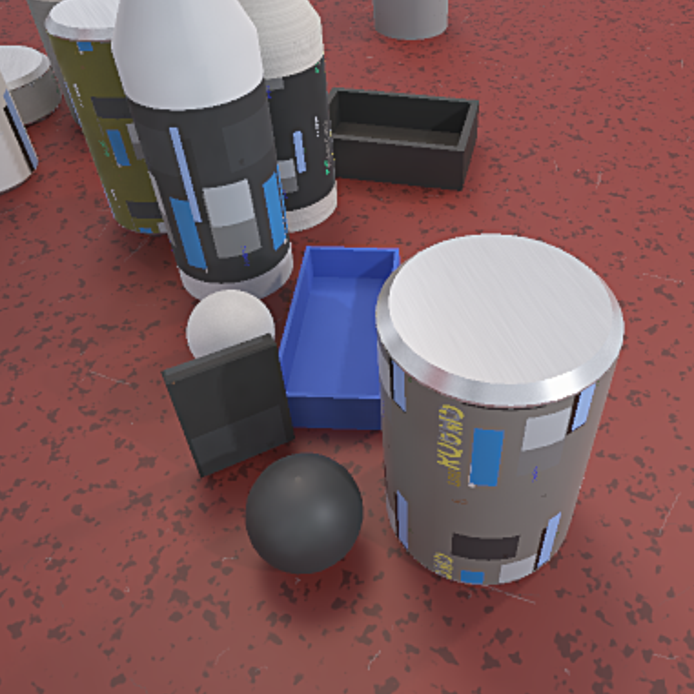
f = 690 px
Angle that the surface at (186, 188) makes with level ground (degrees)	90
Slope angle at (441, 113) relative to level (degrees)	90
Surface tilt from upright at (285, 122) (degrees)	0
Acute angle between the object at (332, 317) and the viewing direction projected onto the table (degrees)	11
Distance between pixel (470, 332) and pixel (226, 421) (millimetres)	126
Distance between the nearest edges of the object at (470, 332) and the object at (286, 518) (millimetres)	10
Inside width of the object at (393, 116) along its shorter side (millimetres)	61
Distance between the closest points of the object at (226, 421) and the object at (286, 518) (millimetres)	27
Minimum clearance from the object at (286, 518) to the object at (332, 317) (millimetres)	34
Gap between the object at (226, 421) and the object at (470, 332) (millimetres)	47
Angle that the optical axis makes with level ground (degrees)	45
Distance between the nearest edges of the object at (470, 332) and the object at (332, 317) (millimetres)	16
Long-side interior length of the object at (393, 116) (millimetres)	95
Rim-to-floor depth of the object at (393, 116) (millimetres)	24
